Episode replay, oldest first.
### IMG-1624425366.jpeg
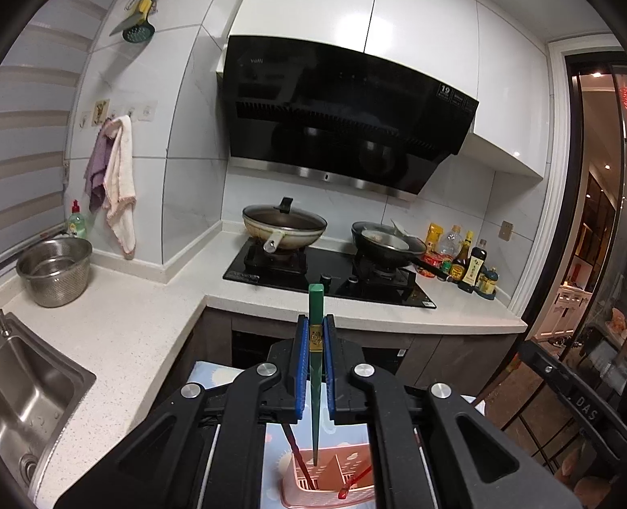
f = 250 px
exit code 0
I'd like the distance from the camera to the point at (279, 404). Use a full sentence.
The range from the camera to the point at (279, 404) is 0.065 m.
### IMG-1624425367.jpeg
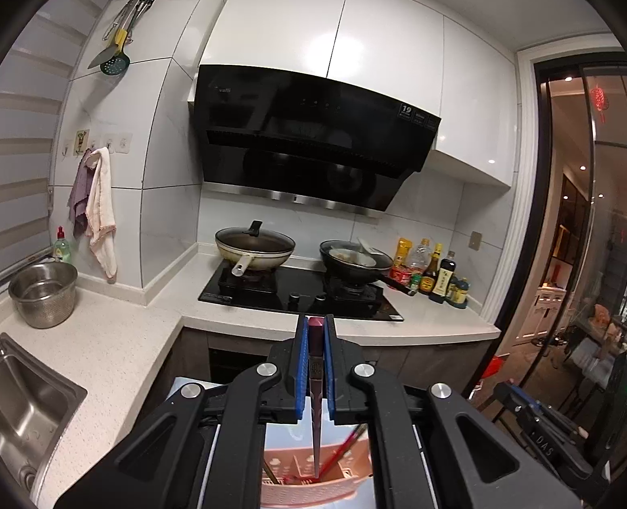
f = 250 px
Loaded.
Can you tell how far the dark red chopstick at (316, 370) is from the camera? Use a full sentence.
Looking through the camera, the dark red chopstick at (316, 370) is about 0.111 m away.
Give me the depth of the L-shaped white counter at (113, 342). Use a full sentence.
The range from the camera to the L-shaped white counter at (113, 342) is 0.446 m.
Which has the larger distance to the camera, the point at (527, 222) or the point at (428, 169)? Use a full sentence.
Of the two, the point at (527, 222) and the point at (428, 169), the farther is the point at (428, 169).
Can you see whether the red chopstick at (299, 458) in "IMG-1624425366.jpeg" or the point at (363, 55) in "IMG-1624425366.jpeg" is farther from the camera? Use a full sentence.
In terms of distance to the camera, between the red chopstick at (299, 458) in "IMG-1624425366.jpeg" and the point at (363, 55) in "IMG-1624425366.jpeg" the larger belongs to the point at (363, 55) in "IMG-1624425366.jpeg".
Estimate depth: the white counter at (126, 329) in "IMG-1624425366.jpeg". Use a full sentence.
The distance from the camera to the white counter at (126, 329) in "IMG-1624425366.jpeg" is 0.419 m.
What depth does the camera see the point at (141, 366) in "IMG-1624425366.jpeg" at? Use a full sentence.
The point at (141, 366) in "IMG-1624425366.jpeg" appears at a camera distance of 0.353 m.
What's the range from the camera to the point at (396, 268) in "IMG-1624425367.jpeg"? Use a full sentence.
The depth of the point at (396, 268) in "IMG-1624425367.jpeg" is 1.230 m.
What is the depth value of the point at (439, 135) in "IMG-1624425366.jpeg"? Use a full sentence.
In camera coordinates, the point at (439, 135) in "IMG-1624425366.jpeg" has a depth of 0.740 m.
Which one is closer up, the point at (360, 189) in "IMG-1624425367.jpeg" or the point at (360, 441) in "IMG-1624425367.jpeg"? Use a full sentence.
For the point at (360, 189) in "IMG-1624425367.jpeg" versus the point at (360, 441) in "IMG-1624425367.jpeg", closer to the camera is the point at (360, 441) in "IMG-1624425367.jpeg".
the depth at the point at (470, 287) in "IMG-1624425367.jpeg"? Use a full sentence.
The distance between the lens and the point at (470, 287) in "IMG-1624425367.jpeg" is 1.154 m.
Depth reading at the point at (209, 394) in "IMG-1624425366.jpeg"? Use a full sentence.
The z-distance from the camera to the point at (209, 394) in "IMG-1624425366.jpeg" is 0.066 m.
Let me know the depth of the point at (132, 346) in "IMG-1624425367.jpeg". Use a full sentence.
The z-distance from the camera to the point at (132, 346) in "IMG-1624425367.jpeg" is 0.460 m.
